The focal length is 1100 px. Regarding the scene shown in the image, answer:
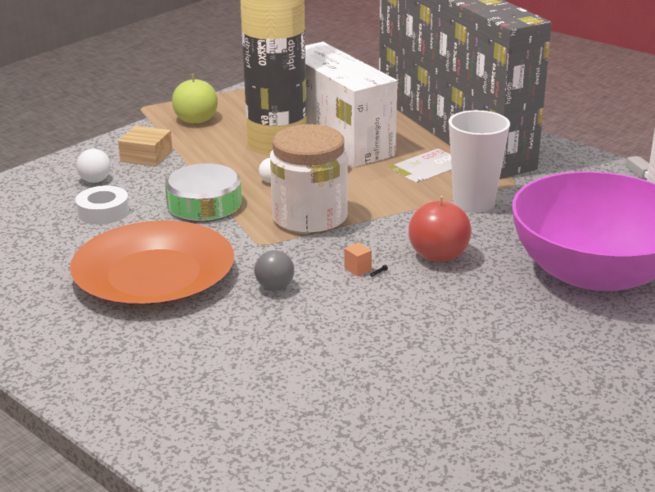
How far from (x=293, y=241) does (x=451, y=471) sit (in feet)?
1.280

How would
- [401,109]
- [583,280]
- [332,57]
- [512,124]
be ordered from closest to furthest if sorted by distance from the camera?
1. [583,280]
2. [512,124]
3. [332,57]
4. [401,109]

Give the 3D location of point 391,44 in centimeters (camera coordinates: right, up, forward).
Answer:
(8.5, 26.7, 145.9)

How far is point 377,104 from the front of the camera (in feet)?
4.301

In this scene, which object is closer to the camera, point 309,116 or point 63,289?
point 63,289

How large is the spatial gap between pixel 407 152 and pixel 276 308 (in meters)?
0.384

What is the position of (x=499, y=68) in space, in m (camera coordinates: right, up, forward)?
(0.195, 0.202, 1.248)

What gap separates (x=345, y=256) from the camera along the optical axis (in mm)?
1118

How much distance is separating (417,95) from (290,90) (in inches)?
7.50

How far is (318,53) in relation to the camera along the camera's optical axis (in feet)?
4.570

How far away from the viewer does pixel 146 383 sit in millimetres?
960

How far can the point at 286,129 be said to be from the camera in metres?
1.191

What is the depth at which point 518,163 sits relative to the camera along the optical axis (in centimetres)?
130.5

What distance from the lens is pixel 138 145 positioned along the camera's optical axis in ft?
4.375

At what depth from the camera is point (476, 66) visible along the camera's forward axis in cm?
128.9

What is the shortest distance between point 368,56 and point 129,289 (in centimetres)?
338.3

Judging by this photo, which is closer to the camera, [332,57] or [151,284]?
[151,284]

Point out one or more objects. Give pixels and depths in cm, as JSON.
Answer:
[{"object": "ball", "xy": [93, 166], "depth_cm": 127.9}, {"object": "plug", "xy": [638, 166], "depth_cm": 130.3}]
